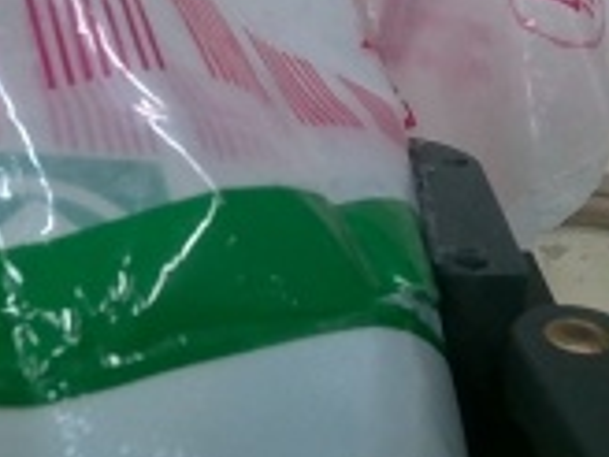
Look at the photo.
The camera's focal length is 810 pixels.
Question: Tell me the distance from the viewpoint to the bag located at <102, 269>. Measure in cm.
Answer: Somewhere near 7.0 cm.

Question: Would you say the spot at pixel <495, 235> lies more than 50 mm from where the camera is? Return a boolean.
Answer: true

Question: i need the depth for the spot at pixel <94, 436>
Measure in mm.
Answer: 64 mm.

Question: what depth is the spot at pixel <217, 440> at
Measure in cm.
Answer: Somewhere near 6.5 cm.

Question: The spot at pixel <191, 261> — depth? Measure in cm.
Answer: Roughly 7.1 cm from the viewpoint.

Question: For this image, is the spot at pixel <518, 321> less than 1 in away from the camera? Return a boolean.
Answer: false

